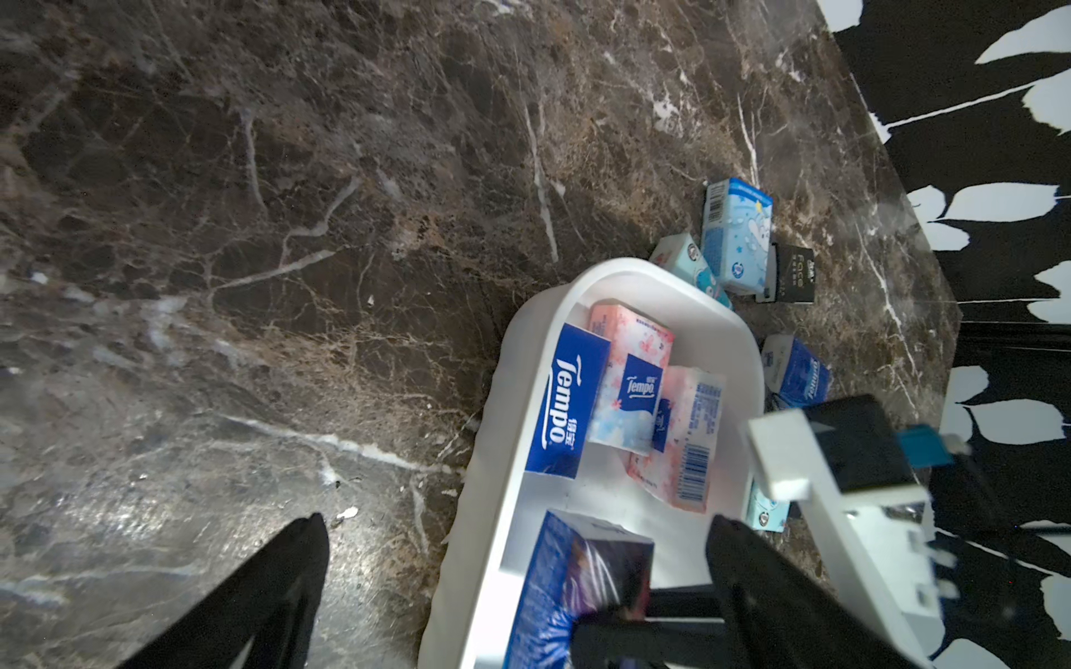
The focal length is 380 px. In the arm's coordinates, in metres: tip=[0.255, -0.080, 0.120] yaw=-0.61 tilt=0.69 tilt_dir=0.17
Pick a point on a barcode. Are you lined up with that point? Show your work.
Barcode: at (693, 474)
Going straight down, the gripper lands at: (416, 432)
Error right in the image ≈ 0.138 m
Error up in the image ≈ -0.028 m
Image right, in the arm's axes = (cos(yaw), sin(yaw)) = (cos(-0.61), sin(-0.61)) = (0.820, -0.573)
Image up, in the arm's axes = (-sin(yaw), cos(yaw)) = (0.573, 0.820)
Move = error right × image right + error up × image up = 0.138 × (0.820, -0.573) + (-0.028) × (0.573, 0.820) = (0.097, -0.102) m
Goal = tip + move = (0.255, -0.080) + (0.097, -0.102) = (0.352, -0.182) m
Distance to move = √(0.097² + (-0.102)²) = 0.141 m
Lined up (within 0.02 m)? 0.141 ≥ 0.02, so no
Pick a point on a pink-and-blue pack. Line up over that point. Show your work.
Pink-and-blue pack: at (632, 383)
Going straight down, the gripper lands at: (416, 432)
Error right in the image ≈ 0.111 m
Error up in the image ≈ 0.020 m
Image right, in the arm's axes = (cos(yaw), sin(yaw)) = (cos(-0.61), sin(-0.61)) = (0.820, -0.573)
Image up, in the arm's axes = (-sin(yaw), cos(yaw)) = (0.573, 0.820)
Move = error right × image right + error up × image up = 0.111 × (0.820, -0.573) + 0.020 × (0.573, 0.820) = (0.102, -0.047) m
Goal = tip + move = (0.255, -0.080) + (0.102, -0.047) = (0.357, -0.127) m
Distance to move = √(0.102² + (-0.047)²) = 0.112 m
Lined up to begin with (within 0.02 m)? 0.112 ≥ 0.02, so no
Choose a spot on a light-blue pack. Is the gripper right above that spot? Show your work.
Light-blue pack: at (737, 232)
Going straight down, the gripper lands at: (416, 432)
Error right in the image ≈ 0.223 m
Error up in the image ≈ 0.112 m
Image right, in the arm's axes = (cos(yaw), sin(yaw)) = (cos(-0.61), sin(-0.61)) = (0.820, -0.573)
Image up, in the arm's axes = (-sin(yaw), cos(yaw)) = (0.573, 0.820)
Move = error right × image right + error up × image up = 0.223 × (0.820, -0.573) + 0.112 × (0.573, 0.820) = (0.247, -0.036) m
Goal = tip + move = (0.255, -0.080) + (0.247, -0.036) = (0.502, -0.116) m
Distance to move = √(0.247² + (-0.036)²) = 0.250 m
Lined up (within 0.02 m)? 0.250 ≥ 0.02, so no
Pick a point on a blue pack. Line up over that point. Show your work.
Blue pack: at (564, 400)
Going straight down, the gripper lands at: (416, 432)
Error right in the image ≈ 0.064 m
Error up in the image ≈ 0.015 m
Image right, in the arm's axes = (cos(yaw), sin(yaw)) = (cos(-0.61), sin(-0.61)) = (0.820, -0.573)
Image up, in the arm's axes = (-sin(yaw), cos(yaw)) = (0.573, 0.820)
Move = error right × image right + error up × image up = 0.064 × (0.820, -0.573) + 0.015 × (0.573, 0.820) = (0.061, -0.024) m
Goal = tip + move = (0.255, -0.080) + (0.061, -0.024) = (0.316, -0.104) m
Distance to move = √(0.061² + (-0.024)²) = 0.066 m
Lined up to begin with (within 0.02 m)? 0.066 ≥ 0.02, so no
